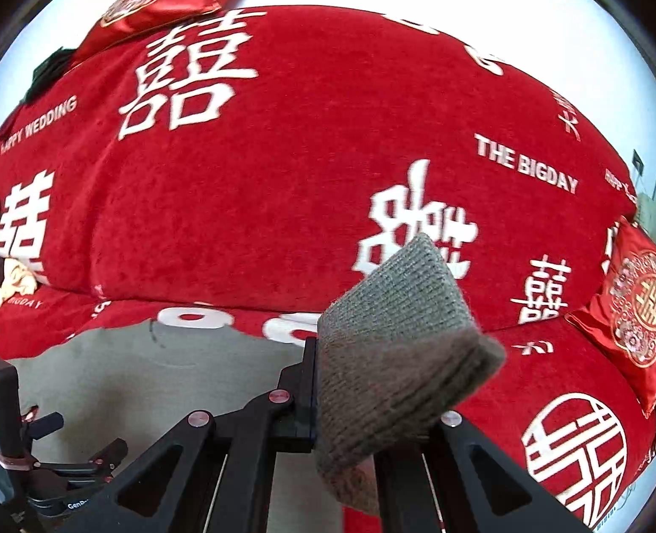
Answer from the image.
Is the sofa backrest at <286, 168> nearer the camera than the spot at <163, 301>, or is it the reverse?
The sofa backrest at <286, 168>.
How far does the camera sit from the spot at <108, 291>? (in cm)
37.7 cm.
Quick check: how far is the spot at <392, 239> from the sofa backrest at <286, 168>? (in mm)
170 mm.
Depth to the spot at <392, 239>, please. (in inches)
13.7 in.
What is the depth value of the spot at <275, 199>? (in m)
0.324 m.
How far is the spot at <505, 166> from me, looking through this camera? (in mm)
350 mm.
